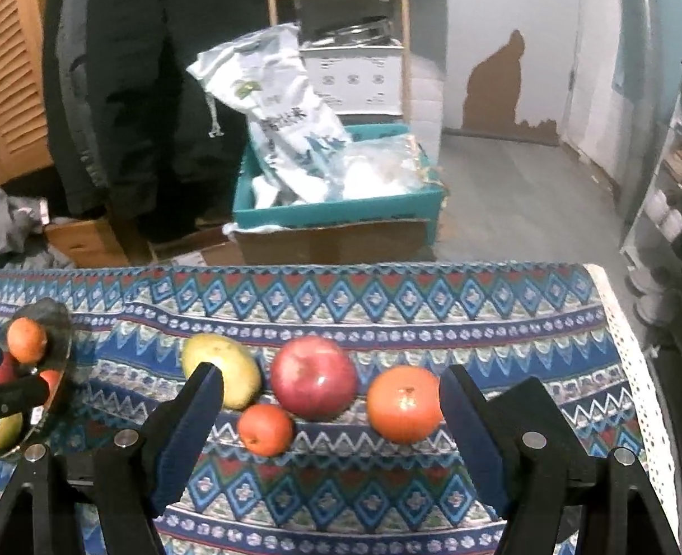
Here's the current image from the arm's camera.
Of the large red apple at pixel 314,376 and pixel 511,381, which is a longer way from the camera?
Answer:
Pixel 511,381
From where the camera stands, is pixel 373,107 or pixel 307,189 closer?
Answer:
Pixel 307,189
distance from camera to pixel 440,98?
Answer:
99.5 centimeters
